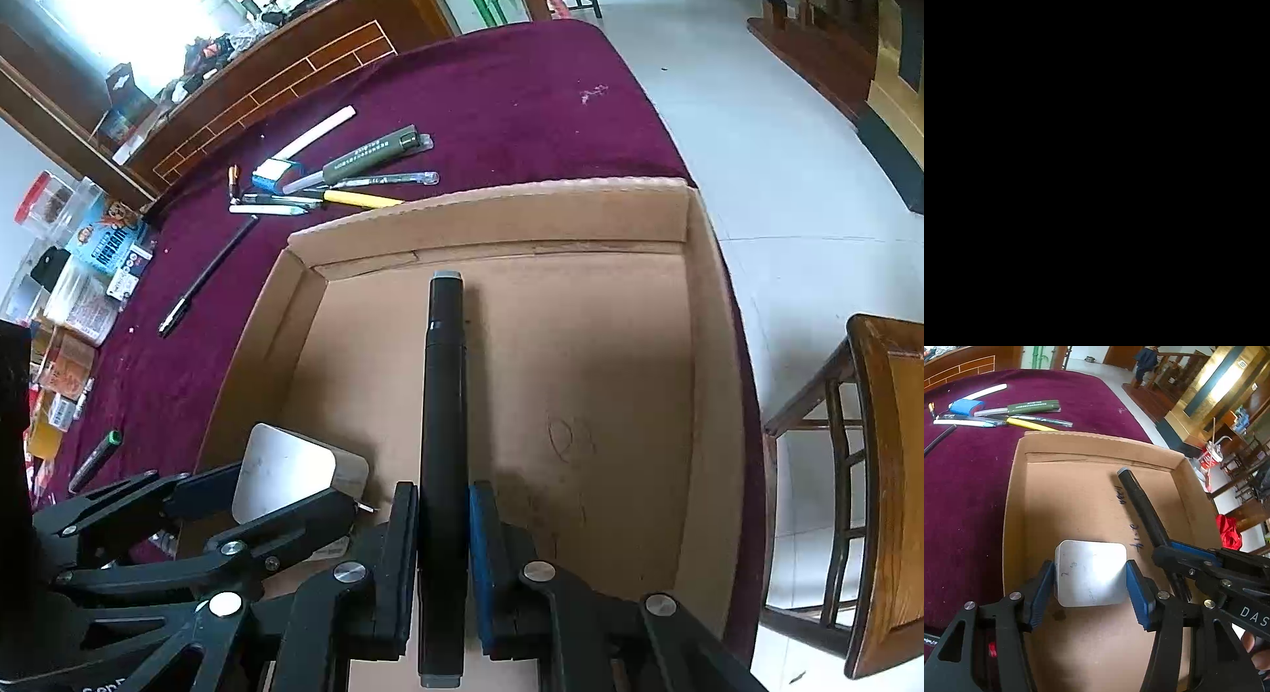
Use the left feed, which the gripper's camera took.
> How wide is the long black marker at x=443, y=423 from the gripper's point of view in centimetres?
1.5 cm
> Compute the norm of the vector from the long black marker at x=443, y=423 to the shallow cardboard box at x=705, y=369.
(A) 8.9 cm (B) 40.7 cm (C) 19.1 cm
(A) 8.9 cm
